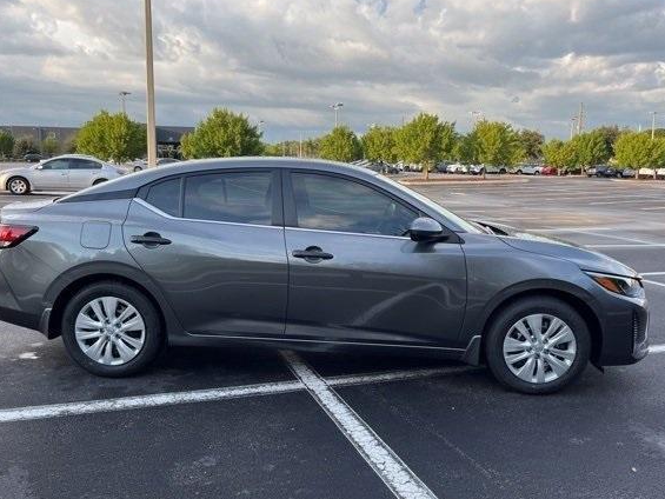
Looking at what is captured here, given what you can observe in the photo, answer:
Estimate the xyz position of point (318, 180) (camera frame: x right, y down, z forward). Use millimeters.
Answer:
(-102, -493, 4381)

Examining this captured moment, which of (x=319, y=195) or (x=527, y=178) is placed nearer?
(x=319, y=195)

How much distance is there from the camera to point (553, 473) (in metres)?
3.29

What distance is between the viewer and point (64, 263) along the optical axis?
4.26 metres

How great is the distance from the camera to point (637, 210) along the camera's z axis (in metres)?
23.3

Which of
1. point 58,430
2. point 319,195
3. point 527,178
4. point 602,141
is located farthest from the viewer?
point 602,141

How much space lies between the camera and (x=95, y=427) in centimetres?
365

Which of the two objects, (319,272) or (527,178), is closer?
(319,272)

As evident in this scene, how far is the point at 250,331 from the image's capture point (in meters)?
4.30

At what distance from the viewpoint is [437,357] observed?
435cm

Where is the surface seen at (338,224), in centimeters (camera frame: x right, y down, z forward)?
(4, -18, 427)

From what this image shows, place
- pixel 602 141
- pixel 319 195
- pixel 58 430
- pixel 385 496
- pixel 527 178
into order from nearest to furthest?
pixel 385 496 < pixel 58 430 < pixel 319 195 < pixel 527 178 < pixel 602 141

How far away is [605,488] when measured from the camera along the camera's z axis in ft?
10.3

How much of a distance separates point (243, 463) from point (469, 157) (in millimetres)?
58111

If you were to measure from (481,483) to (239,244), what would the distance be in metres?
2.15

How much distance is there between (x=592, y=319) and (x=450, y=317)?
103 cm

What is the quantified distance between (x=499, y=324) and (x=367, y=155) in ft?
222

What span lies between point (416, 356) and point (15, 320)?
9.59 ft

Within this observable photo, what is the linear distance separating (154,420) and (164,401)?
299 millimetres

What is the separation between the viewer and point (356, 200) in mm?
4313

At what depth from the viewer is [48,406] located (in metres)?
3.94

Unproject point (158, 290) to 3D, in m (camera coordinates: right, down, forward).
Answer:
(-1.23, 0.29, 4.27)
